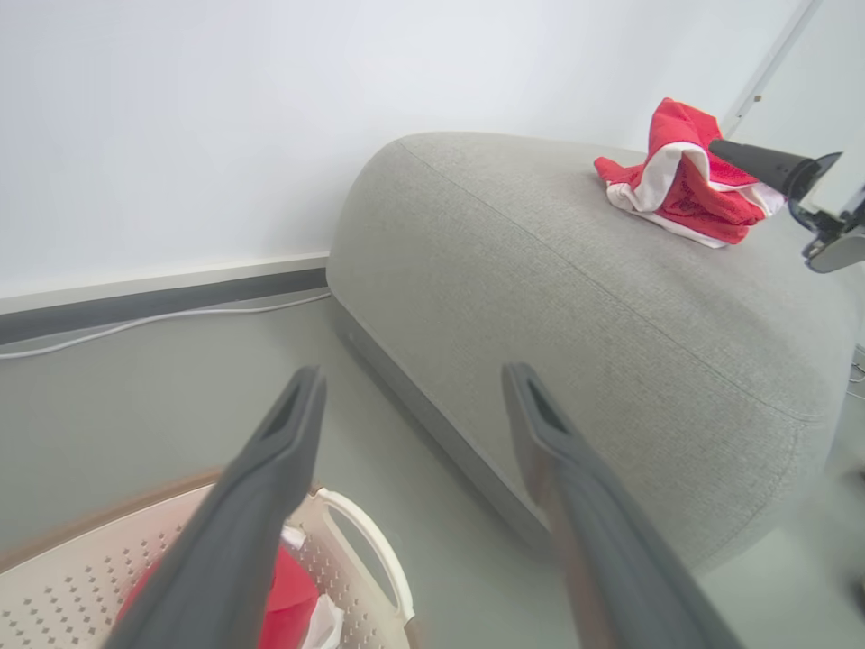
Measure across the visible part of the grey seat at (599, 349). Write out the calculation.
Actual span: about 53.3 cm
Edges: (344, 308), (845, 390)
Apparent span = sqrt((845 - 344)^2 + (390 - 308)^2) = 508 px
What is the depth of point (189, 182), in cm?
55.8
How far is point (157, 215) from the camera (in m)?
0.56
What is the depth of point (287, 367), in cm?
64.7
